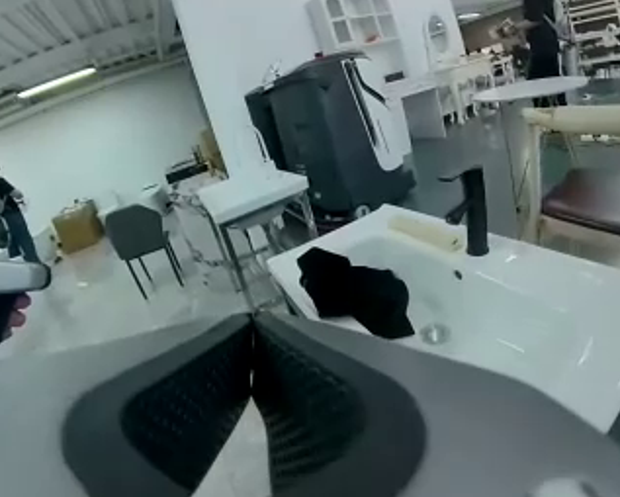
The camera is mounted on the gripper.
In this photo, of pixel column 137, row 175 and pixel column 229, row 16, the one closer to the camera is pixel column 229, row 16.
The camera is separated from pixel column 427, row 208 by 1.87 meters.
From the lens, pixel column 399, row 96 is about 2.74 meters away.
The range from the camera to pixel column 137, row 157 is 4.33 meters.
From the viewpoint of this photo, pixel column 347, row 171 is 1.77 meters away.
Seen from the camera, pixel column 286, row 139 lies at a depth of 1.93 meters.
